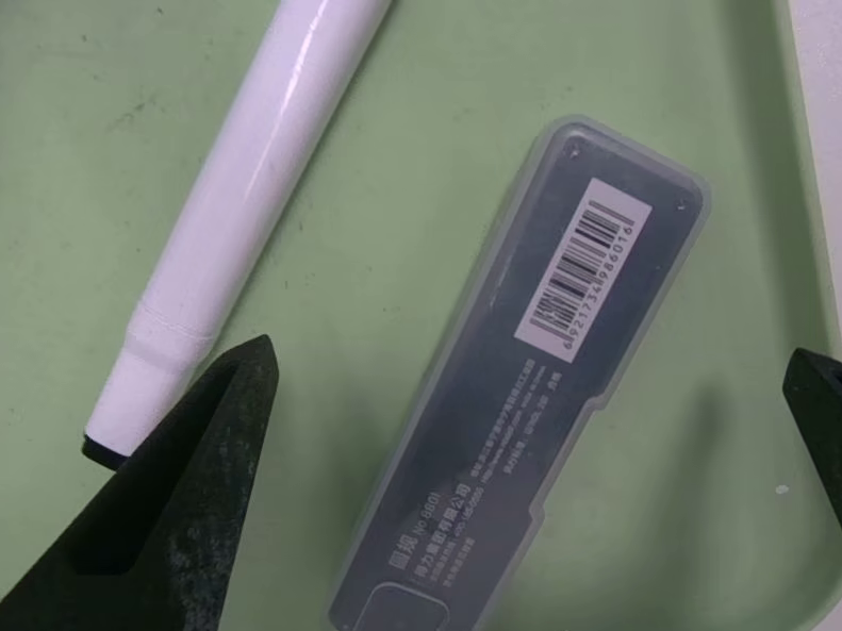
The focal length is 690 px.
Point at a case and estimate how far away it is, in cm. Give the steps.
Location: (443, 480)
Opposite edges: (434, 363), (578, 434)
Apparent size = sqrt((578 - 434)^2 + (434 - 363)^2) = 161 px
True size: about 3.4 cm
Distance from the camera = focal length * true size / apparent size = 690 * 3.4 / 161 = 14.6 cm
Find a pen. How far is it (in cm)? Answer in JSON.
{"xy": [230, 202], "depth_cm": 12.9}
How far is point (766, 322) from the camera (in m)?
0.15
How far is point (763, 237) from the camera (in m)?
0.15
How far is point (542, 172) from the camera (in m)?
0.13
